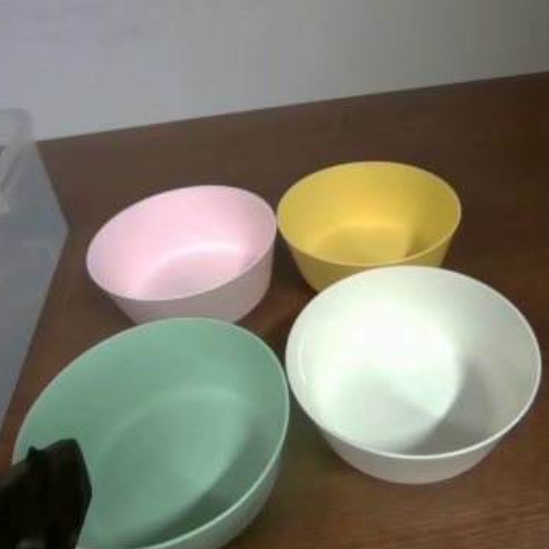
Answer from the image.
1. If the gripper shifted slightly right, as seen from its camera, would its distance to the pink cup @ column 178, row 257 become larger or smaller?
Larger.
2. To have a horizontal scan of the image reach the pink cup @ column 178, row 257 before the pale yellow-green cup @ column 368, row 214, should it begin at the right or left edge?
Left.
3. Splitting the image down the middle and listing items per half, on which half's list, left or right, does the container @ column 414, row 354 not appear?
Left.
